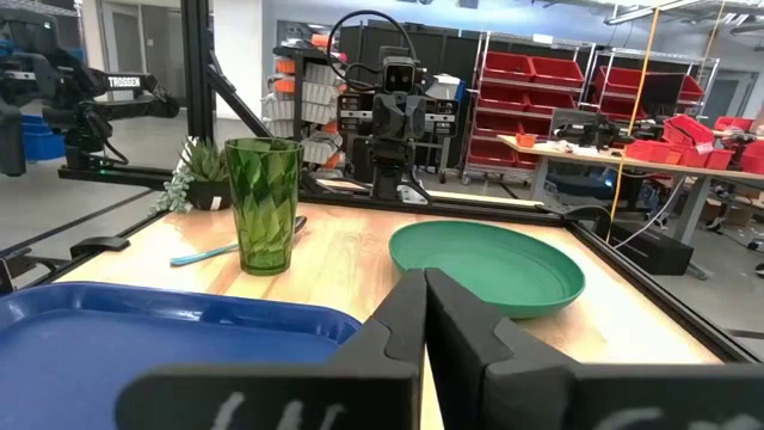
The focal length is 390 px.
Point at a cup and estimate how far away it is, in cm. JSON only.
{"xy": [264, 159], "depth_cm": 42.3}
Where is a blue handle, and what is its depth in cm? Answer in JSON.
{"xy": [184, 260], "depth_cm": 48.0}
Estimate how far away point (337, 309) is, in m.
0.38
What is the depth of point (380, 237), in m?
0.62
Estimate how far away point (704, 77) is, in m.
4.38
